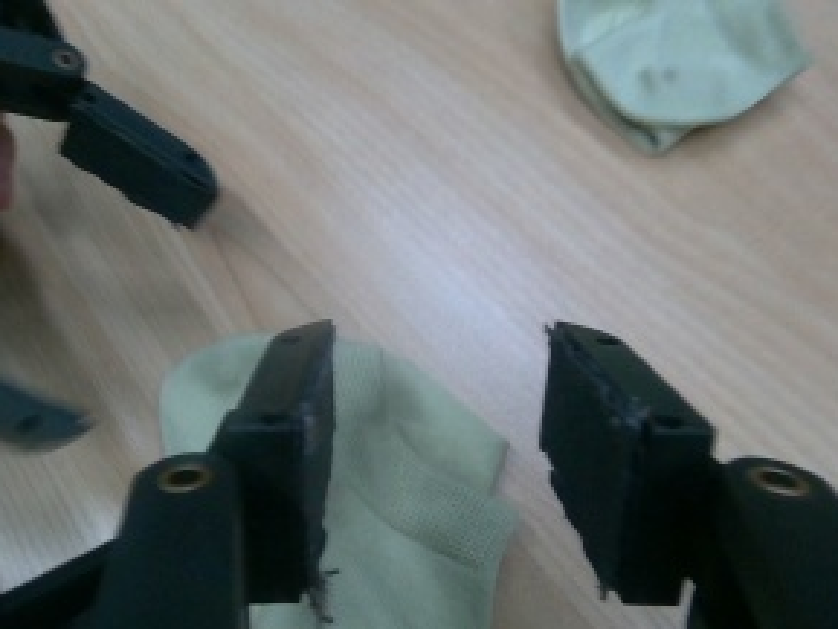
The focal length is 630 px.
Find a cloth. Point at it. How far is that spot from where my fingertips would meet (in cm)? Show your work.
Where the fingertips would meet: at (428, 384), depth ≈ 11.2 cm
Cloth: at (677, 62), depth ≈ 21.8 cm
Forward = object depth − fingertip depth = 21.8 − 11.2 = 10.6 cm
Right of the fingertips ≈ 9.5 cm
Down from the fingertips ≈ -10.6 cm
Straight-line distance = √(forward² + right² + down²) = √(10.6² + 9.5² + (-10.6)²) = 17.7 cm
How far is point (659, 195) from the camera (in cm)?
21.0
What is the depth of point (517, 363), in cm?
18.4
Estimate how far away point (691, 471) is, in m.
0.07
